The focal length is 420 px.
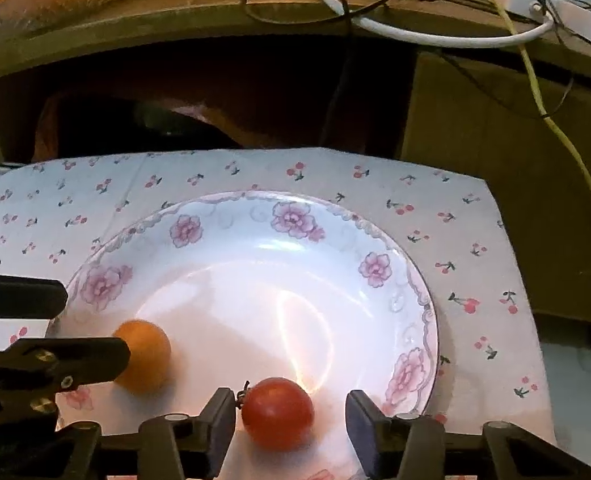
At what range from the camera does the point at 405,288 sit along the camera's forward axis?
0.189 meters

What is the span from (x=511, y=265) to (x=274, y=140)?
0.744ft

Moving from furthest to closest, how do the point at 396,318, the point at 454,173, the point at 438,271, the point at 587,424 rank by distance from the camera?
the point at 587,424
the point at 454,173
the point at 438,271
the point at 396,318

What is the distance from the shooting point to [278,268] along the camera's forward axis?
22.8 cm

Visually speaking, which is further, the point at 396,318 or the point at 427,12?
the point at 427,12

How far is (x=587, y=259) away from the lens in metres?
0.320

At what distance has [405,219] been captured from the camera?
0.270 m

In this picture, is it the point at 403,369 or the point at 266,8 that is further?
the point at 266,8

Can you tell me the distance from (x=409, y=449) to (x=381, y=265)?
0.439ft

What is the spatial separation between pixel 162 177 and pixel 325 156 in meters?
0.126

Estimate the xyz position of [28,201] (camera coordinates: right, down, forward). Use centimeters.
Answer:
(-23.0, -4.1, 31.1)

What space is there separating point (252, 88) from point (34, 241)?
0.229 metres

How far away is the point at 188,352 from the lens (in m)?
0.194

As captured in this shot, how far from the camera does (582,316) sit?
37.4cm

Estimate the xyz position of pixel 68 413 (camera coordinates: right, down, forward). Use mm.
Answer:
(-97, 71, 149)

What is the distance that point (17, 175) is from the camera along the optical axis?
341mm

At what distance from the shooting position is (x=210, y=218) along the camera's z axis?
238 millimetres

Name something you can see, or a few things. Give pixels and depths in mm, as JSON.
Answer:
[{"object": "cherry-print cloth", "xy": [235, 176], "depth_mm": 306}, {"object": "wooden shelf", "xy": [235, 22], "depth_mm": 257}, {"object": "plate", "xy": [410, 272], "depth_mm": 191}, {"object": "tomato", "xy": [277, 412], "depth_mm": 145}]
